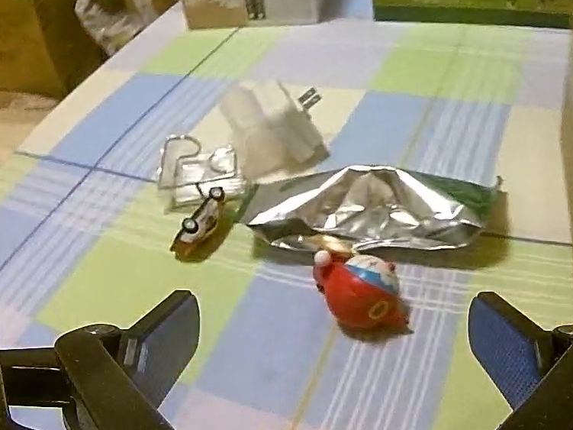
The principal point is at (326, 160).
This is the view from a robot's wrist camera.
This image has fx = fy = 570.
Give me the signed offset of the red toy from the camera along each of the axes x right, y down, z forward, in m. -> (0.017, 0.070, 0.328)
Give the crumpled silver foil pouch's coordinates in the camera frame, in m, with axes x right, y down, z forward. -> (0.029, 0.030, 0.398)
Report the vector from the camera to the black toy car as three numbers in m, with axes x right, y down, z forward. -> (-0.098, 0.040, 0.411)
Where in 3D space is the white plug adapter, relative to the camera? Use the camera axes x right, y down, z forward and give the answer in m. -> (-0.041, -0.033, 0.457)
